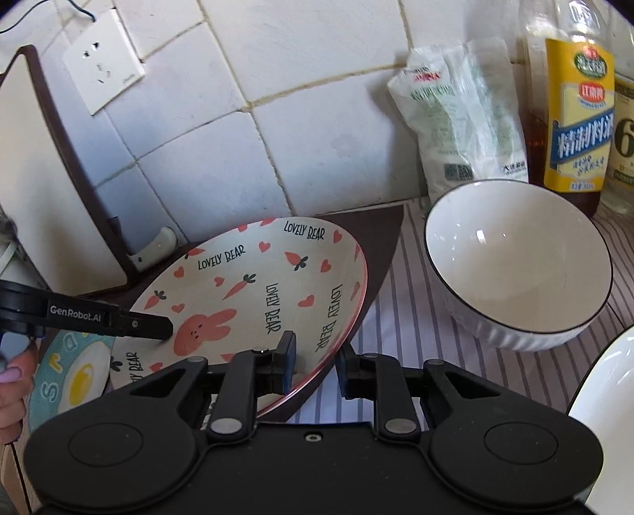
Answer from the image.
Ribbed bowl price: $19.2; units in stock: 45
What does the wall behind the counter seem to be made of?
Glazed ceramic tiles

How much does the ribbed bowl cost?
The ribbed bowl costs $19.2.

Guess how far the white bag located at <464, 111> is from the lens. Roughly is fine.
7 in.

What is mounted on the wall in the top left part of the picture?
A white power socket

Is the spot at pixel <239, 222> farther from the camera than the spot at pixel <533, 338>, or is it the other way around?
The spot at pixel <239, 222>.

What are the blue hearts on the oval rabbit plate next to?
The hearts are red or pink, not blue; they're near carrots and lettering.

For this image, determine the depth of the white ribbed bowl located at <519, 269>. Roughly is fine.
6 in.

